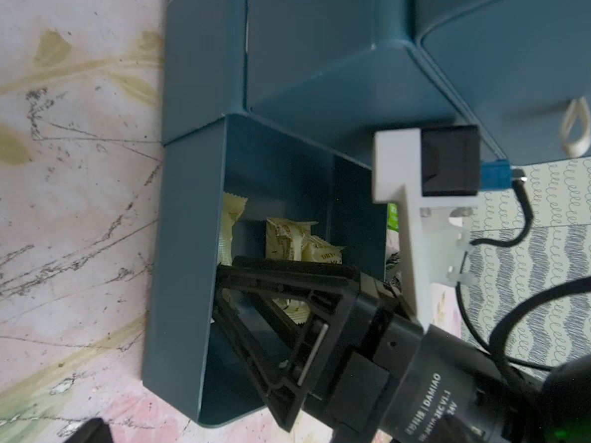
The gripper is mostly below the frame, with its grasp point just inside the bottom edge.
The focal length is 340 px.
Question: Looking at this frame, how far are the fingertips from the drawer seen at 178,287? Answer in a sentence.
Answer: The distance from the fingertips to the drawer seen at 178,287 is 9.8 cm.

